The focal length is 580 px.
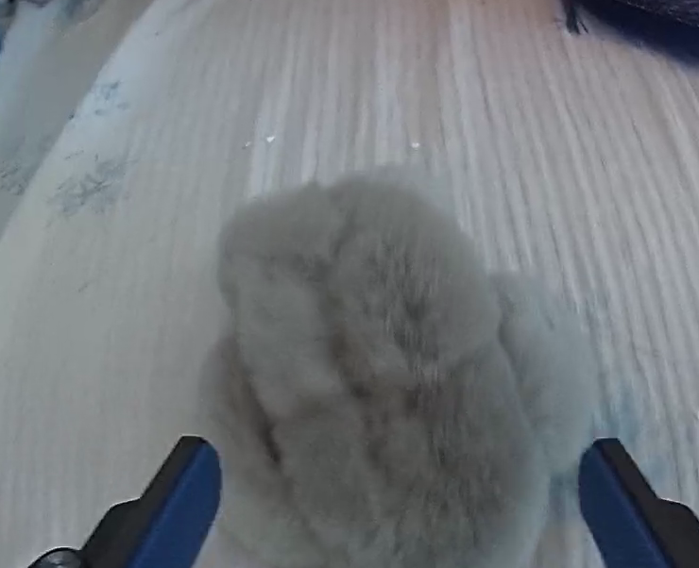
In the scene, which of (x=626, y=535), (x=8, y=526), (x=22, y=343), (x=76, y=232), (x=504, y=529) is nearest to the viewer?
(x=626, y=535)

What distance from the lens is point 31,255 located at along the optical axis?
0.845 ft

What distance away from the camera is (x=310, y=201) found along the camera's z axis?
0.161 meters

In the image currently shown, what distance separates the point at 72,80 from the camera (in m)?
0.314

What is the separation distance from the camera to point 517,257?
0.240 m

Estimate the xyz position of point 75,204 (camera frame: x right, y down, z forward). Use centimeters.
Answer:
(-14.0, -4.0, 27.0)

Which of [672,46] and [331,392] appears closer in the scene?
[331,392]

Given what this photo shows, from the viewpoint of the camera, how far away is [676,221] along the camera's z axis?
243mm

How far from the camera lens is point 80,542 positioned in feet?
0.647

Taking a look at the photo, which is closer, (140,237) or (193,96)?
(140,237)

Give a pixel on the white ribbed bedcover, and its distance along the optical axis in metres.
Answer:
[602, 174], 0.258 metres

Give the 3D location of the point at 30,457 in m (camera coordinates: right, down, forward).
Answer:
(-0.137, 0.072, 0.214)

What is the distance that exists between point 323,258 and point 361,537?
75 mm

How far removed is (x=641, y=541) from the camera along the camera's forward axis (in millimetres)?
79

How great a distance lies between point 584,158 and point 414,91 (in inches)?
3.66

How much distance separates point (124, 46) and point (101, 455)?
241 mm

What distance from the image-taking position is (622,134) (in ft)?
0.882

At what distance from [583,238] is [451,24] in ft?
0.513
